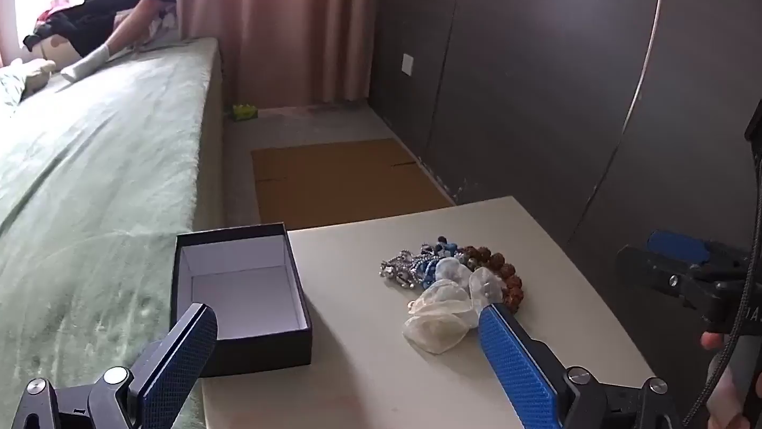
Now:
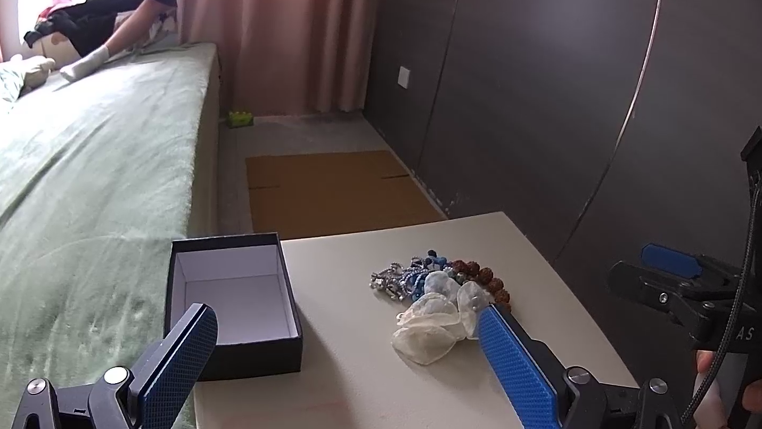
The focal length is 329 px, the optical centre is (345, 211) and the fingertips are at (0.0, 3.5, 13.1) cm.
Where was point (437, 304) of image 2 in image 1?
[449, 290]
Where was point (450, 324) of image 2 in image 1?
[463, 311]
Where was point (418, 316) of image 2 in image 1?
[429, 304]
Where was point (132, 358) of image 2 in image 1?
[136, 357]
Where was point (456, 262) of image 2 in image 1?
[467, 248]
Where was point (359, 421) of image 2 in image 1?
[370, 415]
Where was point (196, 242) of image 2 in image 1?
[201, 235]
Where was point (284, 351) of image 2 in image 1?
[293, 343]
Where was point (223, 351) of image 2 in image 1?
[230, 345]
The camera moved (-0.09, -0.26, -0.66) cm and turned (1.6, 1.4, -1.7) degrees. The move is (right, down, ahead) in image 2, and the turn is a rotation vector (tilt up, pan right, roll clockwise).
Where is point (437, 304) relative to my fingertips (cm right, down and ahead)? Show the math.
In image 1: (449, 290)
Lens distortion: small
With the camera's turn undone = (449, 290) rotated by (-1.6, -1.4, 1.7) degrees = (438, 302)
Shift in y = 302 - 304 = -2 px, too small to triangulate
Depth ≈ 28.8 cm
Right of the camera ≈ 8.5 cm
Down from the camera ≈ 8.6 cm
From the fingertips = (right, down, depth) - fingertips = (8.5, 8.6, 28.8) - (0.0, 3.5, 13.1) = (8.5, 5.1, 15.7) cm
Between the fingers? no
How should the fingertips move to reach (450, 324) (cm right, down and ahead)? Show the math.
In image 1: (463, 311)
Lens distortion: small
With the camera's turn undone = (463, 311) rotated by (-1.6, -1.4, 1.7) degrees = (452, 324)
Shift in x = 452 - 450 = 2 px, too small to triangulate
Depth ≈ 27.0 cm
Right of the camera ≈ 9.4 cm
Down from the camera ≈ 10.0 cm
From the fingertips = (right, down, depth) - fingertips = (9.4, 10.0, 27.0) - (0.0, 3.5, 13.1) = (9.4, 6.5, 13.9) cm
Between the fingers? no
